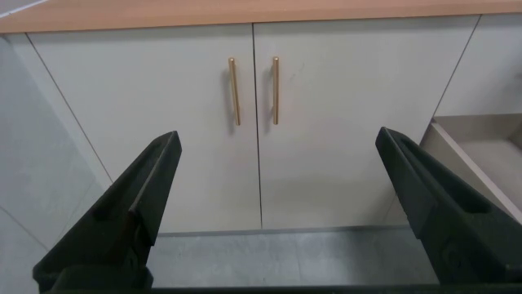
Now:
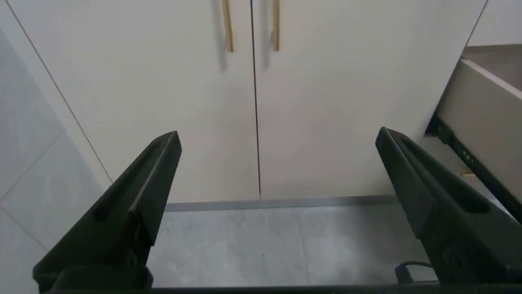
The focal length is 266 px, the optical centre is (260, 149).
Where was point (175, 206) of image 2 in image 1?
[184, 233]
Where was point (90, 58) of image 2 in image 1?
[120, 127]
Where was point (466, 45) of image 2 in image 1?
[434, 114]
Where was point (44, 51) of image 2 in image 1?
[83, 122]
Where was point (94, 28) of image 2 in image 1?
[125, 106]
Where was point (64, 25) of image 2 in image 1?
[100, 105]
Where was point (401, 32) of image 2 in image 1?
[381, 106]
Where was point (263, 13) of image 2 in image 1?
[265, 95]
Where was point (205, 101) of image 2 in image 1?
[215, 157]
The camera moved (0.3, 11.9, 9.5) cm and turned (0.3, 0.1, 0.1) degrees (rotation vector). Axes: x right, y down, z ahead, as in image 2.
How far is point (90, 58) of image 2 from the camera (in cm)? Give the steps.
Same point in image 1: (120, 127)
Lens distortion: small
With the camera's turn undone = (120, 127) rotated by (-0.3, -0.1, -0.1) degrees = (119, 129)
Disparity in y = 129 - 58 = 71 px
Pixels from centre = 129 - 149 = -20 px
Depth = (focal length * move down - pixels from centre * move ahead) / disparity = (266 * 11.9 - (-20) * 9.5) / 71 = (3165.4 - (-190)) / 71 = 3355.4 / 71 = 47.3 cm
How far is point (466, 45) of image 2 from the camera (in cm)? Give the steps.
Same point in image 1: (434, 114)
Lens distortion: small
With the camera's turn undone = (434, 114) rotated by (-0.3, -0.1, -0.1) degrees = (433, 115)
Disparity in y = 115 - 45 = 70 px
Pixels from centre = 115 - 149 = -34 px
Depth = (focal length * move down - pixels from centre * move ahead) / disparity = (266 * 11.9 - (-34) * 9.5) / 70 = (3165.4 - (-323)) / 70 = 3488.4 / 70 = 49.8 cm
